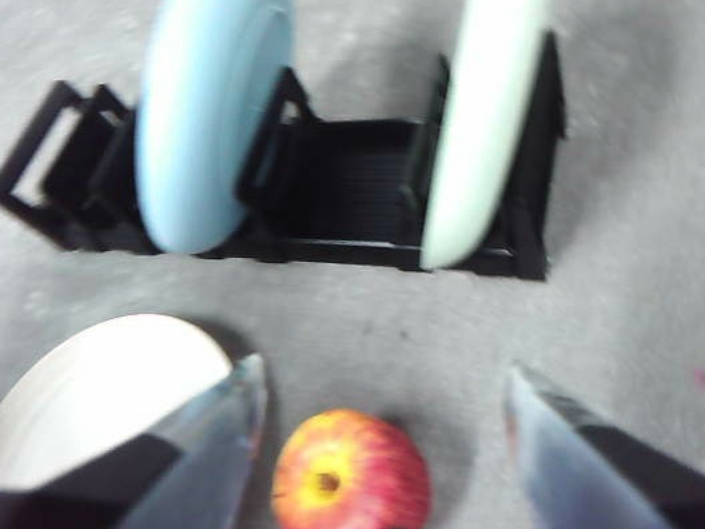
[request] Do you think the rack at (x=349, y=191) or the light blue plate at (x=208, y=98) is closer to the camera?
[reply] light blue plate
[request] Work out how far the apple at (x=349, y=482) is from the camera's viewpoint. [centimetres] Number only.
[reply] 26.3
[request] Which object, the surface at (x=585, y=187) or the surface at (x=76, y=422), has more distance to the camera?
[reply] surface at (x=76, y=422)
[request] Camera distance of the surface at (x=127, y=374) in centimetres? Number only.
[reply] 42.2
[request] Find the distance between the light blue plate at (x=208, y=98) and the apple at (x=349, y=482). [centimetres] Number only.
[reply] 19.0
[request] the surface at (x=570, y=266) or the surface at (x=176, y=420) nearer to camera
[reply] surface at (x=176, y=420)
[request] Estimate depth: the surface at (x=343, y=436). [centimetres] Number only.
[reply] 27.3
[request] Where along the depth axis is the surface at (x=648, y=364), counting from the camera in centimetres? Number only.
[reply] 30.0
